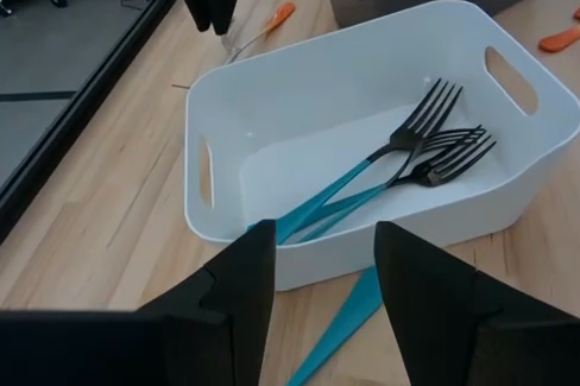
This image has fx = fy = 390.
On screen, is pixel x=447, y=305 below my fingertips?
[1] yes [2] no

1

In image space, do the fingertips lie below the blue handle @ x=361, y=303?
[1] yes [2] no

2

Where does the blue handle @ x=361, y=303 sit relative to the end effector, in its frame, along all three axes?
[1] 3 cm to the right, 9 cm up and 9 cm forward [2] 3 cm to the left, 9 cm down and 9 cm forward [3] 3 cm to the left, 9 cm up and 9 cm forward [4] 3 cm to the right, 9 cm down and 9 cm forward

4

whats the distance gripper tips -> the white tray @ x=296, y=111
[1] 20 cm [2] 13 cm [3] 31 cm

1

